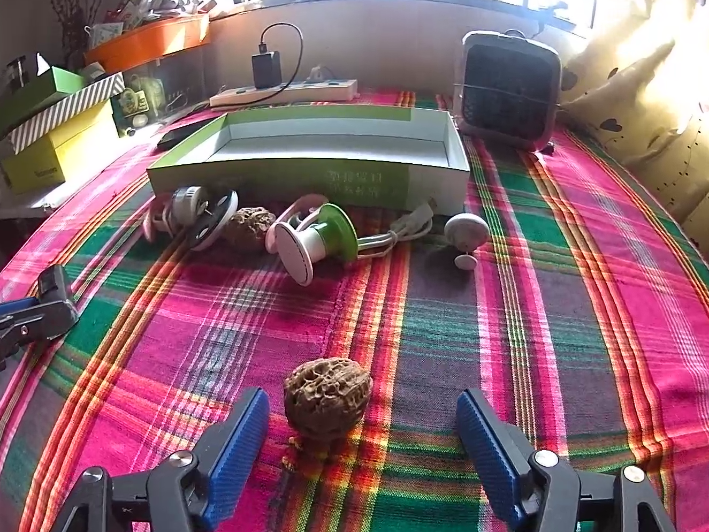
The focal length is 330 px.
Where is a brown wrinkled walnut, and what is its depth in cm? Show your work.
Position in the image: (328, 396)
Edges: (283, 399), (370, 399)
Apparent span = 370 - 283 = 87 px
Real span ~ 2.9 cm
Depth = focal length * real span / apparent span = 330 * 2.9 / 87 = 11.0 cm
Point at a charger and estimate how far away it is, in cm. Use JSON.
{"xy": [267, 70], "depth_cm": 43.0}
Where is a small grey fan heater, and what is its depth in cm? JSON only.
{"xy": [510, 89], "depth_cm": 26.1}
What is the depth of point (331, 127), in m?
0.302
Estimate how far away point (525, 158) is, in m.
0.294
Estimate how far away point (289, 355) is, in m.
0.139
